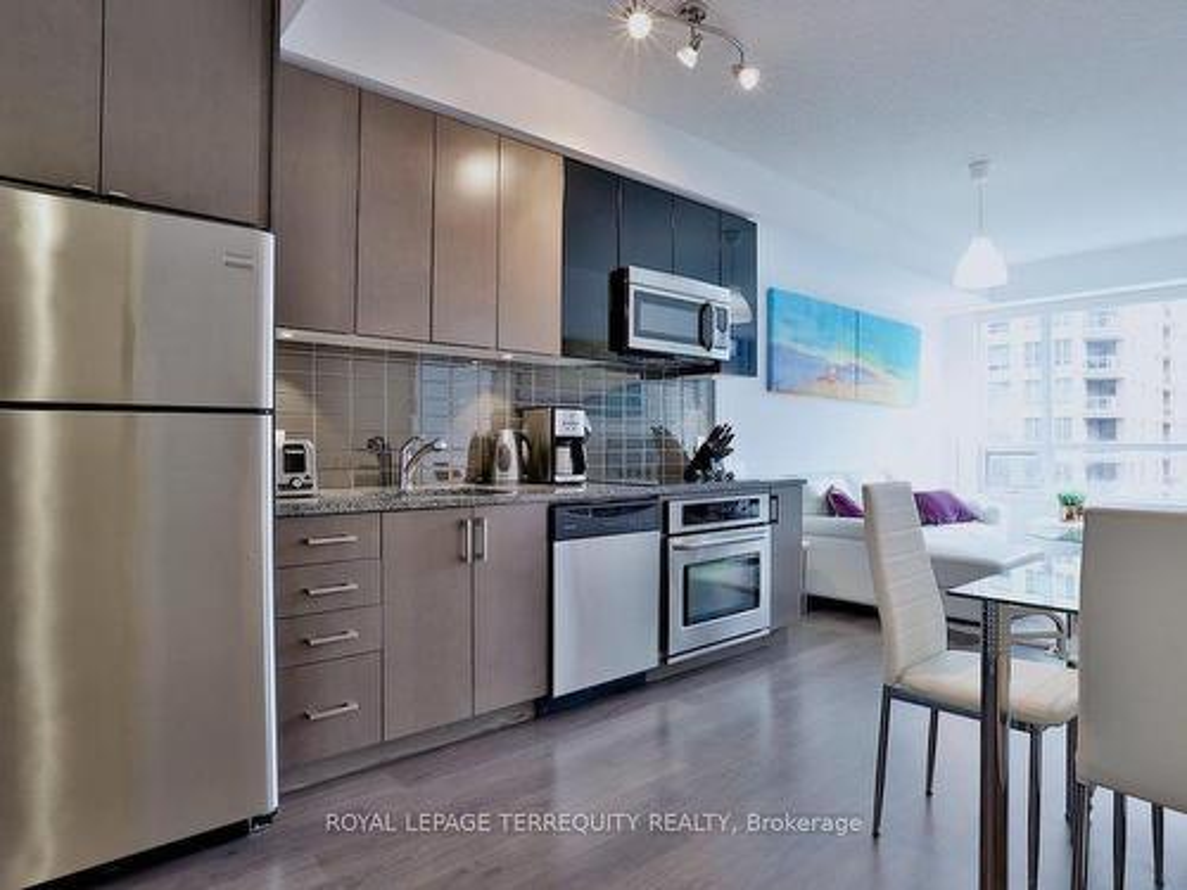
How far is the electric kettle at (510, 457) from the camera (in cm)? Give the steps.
Edge pixels: (509, 428), (508, 486)
Real size ≈ 24.4 cm
Size in pixels = sqrt((509 - 508)^2 + (486 - 428)^2) = 58 px
Focal length ≈ 750 px
Depth = focal length * real size / size in pixels = 750 * 24.4 / 58 = 315.5 cm
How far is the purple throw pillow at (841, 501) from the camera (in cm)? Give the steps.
Edge pixels: (826, 488), (862, 517)
Real size ≈ 29.8 cm
Size in pixels = sqrt((862 - 826)^2 + (517 - 488)^2) = 46 px
Depth = focal length * real size / size in pixels = 750 * 29.8 / 46 = 485.9 cm
